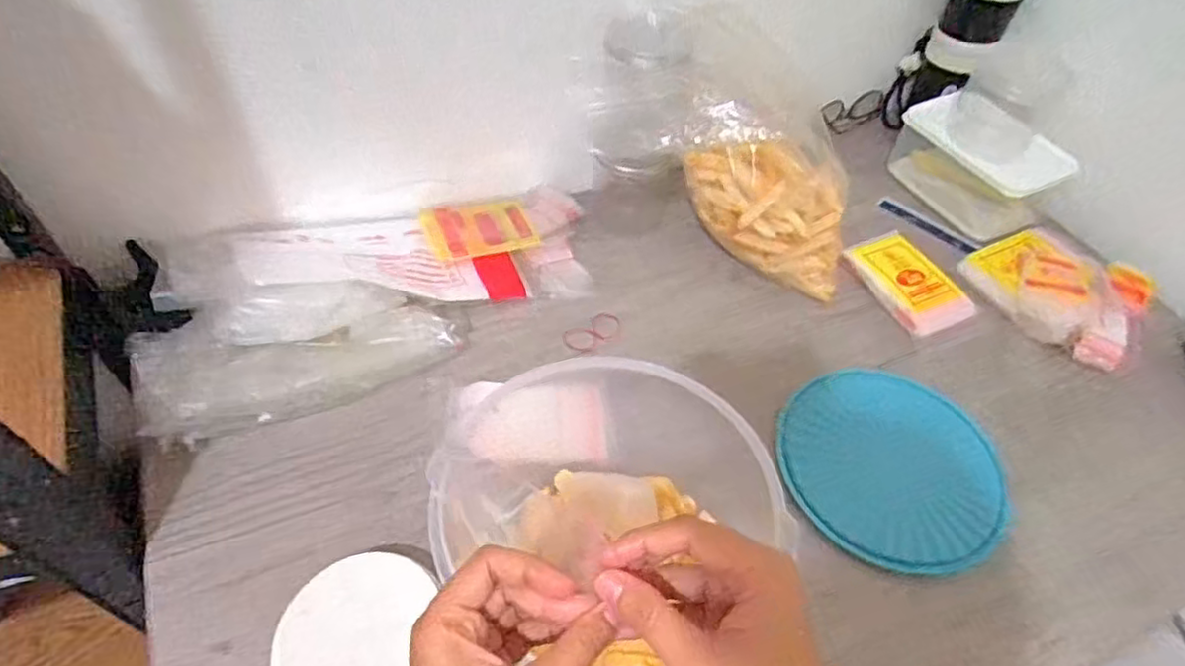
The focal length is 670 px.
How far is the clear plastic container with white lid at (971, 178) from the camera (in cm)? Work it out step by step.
Edge pixels: (903, 117), (1038, 214)
Real span ≈ 21.7 cm
Span in the image = sqrt((1038 - 903)^2 + (214 - 117)^2) = 166 px
Depth = focal length * real span / span in the image = 670 * 21.7 / 166 = 87.6 cm
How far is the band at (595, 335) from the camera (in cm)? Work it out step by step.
Edge pixels: (567, 348), (619, 318)
Real span ≈ 6.6 cm
Span in the image = sqrt((619 - 567)^2 + (348 - 318)^2) = 60 px
Depth = focal length * real span / span in the image = 670 * 6.6 / 60 = 73.7 cm
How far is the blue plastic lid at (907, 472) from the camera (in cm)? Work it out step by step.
Edge pixels: (778, 469), (1004, 469)
Real span ≈ 20.9 cm
Span in the image = 1004 - 778 = 226 px
Depth = focal length * real span / span in the image = 670 * 20.9 / 226 = 62.0 cm
